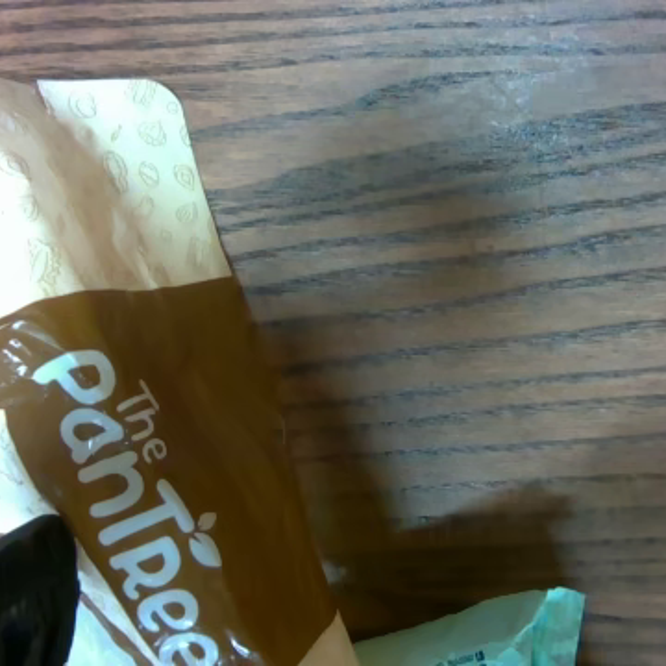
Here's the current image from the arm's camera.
Pointing the fingers straight at the packet at (39,382) calls for a shift of 5.3cm left and 2.7cm up.
